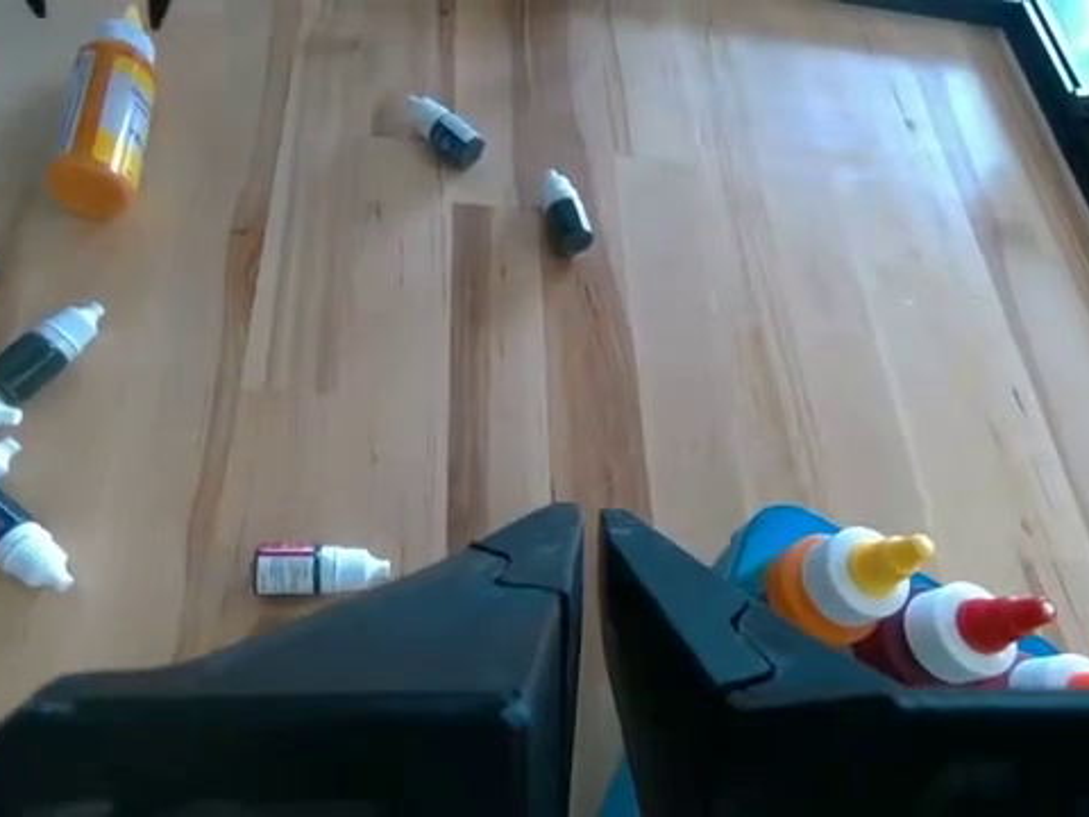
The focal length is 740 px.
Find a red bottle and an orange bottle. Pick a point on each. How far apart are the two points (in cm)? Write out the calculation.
Red bottle: at (944, 645), depth: about 21.3 cm
Orange bottle: at (91, 178), depth: about 31.3 cm
Offset in the image plane: about 35.1 cm
Depth offset = 31.3 - 21.3 = 10.0 cm
Total distance = sqrt(offset in the image plane^2 + depth offset^2) = sqrt(35.1^2 + 10.0^2) = 36.5 cm
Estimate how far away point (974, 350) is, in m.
0.40
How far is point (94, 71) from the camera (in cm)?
32.9
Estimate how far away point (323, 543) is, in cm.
28.7
